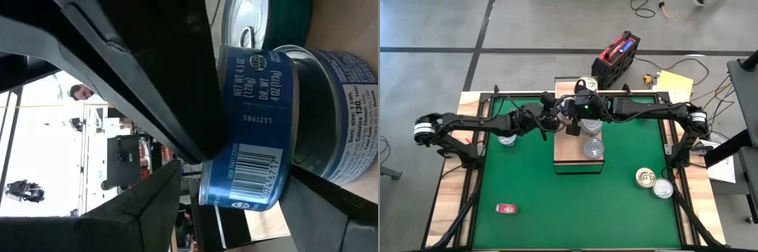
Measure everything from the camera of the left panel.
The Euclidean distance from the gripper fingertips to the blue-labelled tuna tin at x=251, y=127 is 3.5 centimeters.
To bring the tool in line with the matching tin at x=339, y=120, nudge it right.
